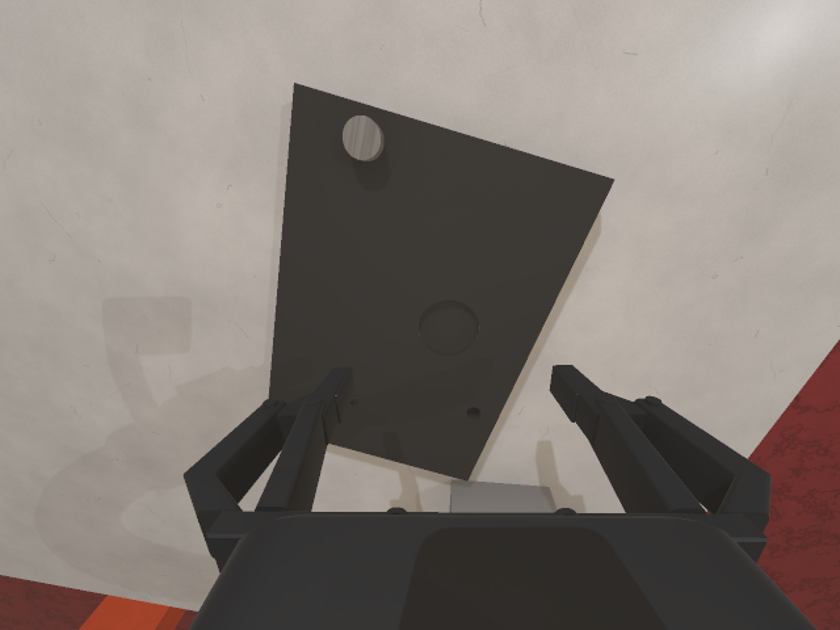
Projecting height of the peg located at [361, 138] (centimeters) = 0.7
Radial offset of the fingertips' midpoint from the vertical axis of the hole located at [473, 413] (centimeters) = 5.3
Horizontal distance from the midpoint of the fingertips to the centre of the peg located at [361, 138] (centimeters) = 10.9
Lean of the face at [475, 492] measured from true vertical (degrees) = 0
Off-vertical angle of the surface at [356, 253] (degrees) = 90
